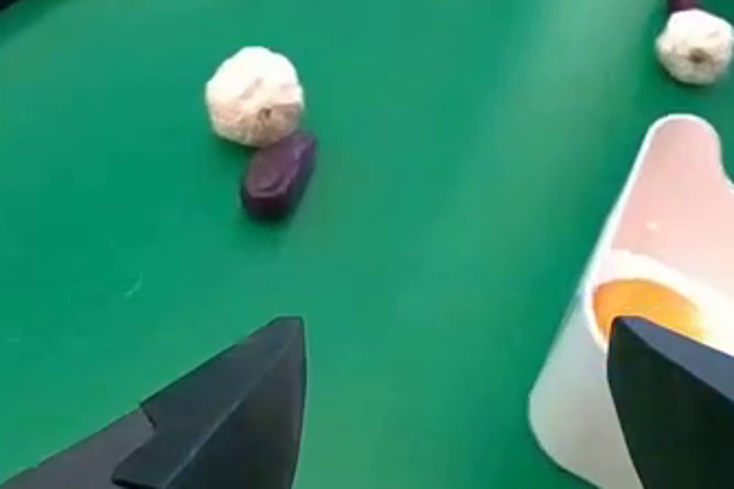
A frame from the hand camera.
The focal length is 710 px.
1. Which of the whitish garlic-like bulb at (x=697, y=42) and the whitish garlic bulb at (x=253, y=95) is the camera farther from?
The whitish garlic-like bulb.
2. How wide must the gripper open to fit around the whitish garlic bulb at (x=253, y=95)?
0.043 m.
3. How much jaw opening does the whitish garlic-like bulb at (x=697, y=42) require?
0.045 m.
